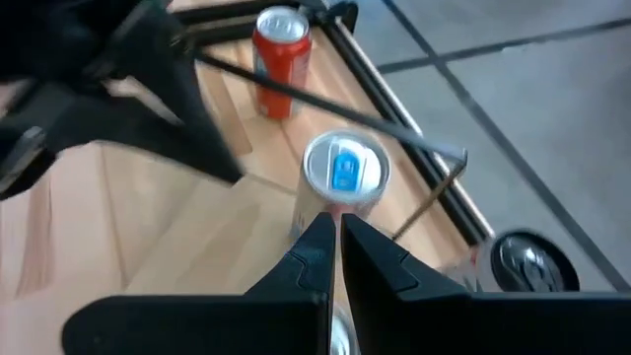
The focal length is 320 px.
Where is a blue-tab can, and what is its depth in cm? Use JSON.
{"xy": [345, 169], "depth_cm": 18.6}
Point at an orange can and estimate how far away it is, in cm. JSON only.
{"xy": [281, 37], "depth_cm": 33.2}
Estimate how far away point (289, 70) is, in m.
0.35
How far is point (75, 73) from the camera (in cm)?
13.3
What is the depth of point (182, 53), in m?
0.15
